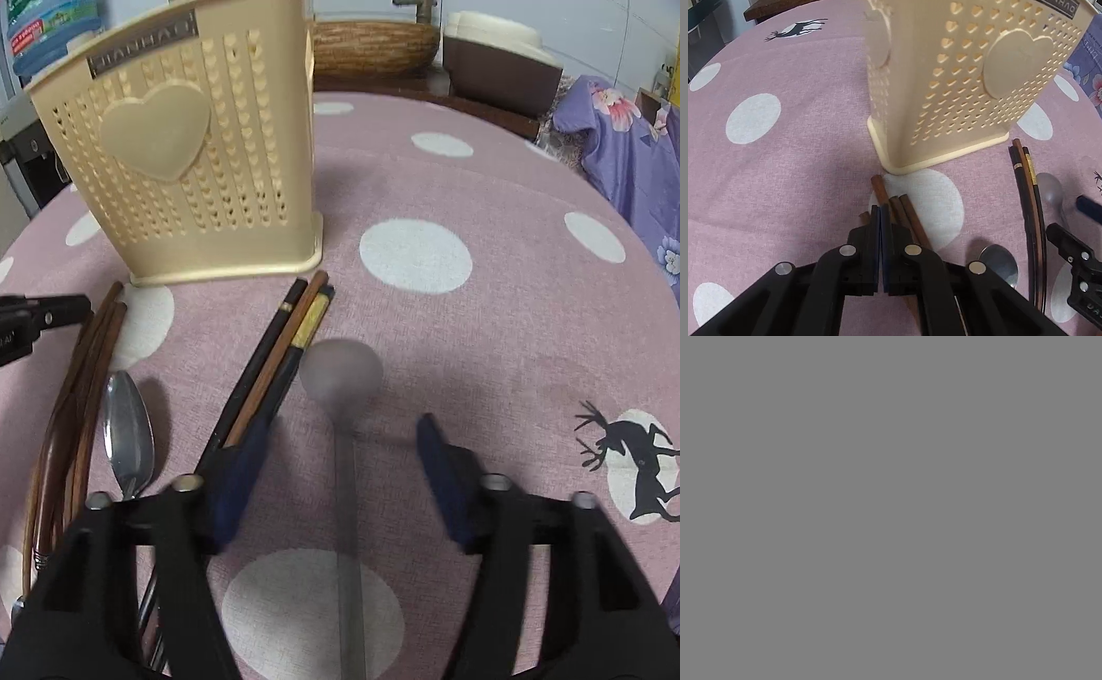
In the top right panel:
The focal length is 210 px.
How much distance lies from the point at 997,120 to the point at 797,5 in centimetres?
58.9

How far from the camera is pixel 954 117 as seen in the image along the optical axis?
11.6cm

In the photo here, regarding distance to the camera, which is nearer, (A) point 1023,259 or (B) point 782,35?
(A) point 1023,259

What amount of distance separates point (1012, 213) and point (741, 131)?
26.2 centimetres

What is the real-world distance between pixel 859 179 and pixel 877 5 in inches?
4.61

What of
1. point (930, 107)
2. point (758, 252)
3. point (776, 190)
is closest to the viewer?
point (930, 107)

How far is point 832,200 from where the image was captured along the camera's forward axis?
0.466 ft

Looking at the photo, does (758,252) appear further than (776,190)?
No

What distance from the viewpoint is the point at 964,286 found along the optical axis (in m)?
0.06

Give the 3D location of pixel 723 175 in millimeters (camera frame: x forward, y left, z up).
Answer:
(139, 156, -9)

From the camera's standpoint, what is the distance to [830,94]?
18.8 cm

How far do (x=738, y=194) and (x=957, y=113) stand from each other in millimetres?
176

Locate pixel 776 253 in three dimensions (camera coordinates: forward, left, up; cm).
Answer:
(12.0, 8.3, -6.3)

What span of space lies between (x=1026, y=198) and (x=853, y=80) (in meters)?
0.20

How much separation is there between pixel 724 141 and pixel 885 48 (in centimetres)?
18.9

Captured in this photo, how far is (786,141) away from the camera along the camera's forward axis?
0.525ft

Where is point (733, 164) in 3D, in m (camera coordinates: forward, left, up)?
(0.144, 0.147, 0.001)

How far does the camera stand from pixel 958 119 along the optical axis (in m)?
0.12

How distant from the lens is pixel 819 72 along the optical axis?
0.665 feet

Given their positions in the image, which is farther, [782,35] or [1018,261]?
[782,35]

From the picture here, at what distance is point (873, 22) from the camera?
0.236 ft

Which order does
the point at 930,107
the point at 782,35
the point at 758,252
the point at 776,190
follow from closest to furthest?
1. the point at 930,107
2. the point at 758,252
3. the point at 776,190
4. the point at 782,35

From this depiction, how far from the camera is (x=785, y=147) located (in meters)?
0.16
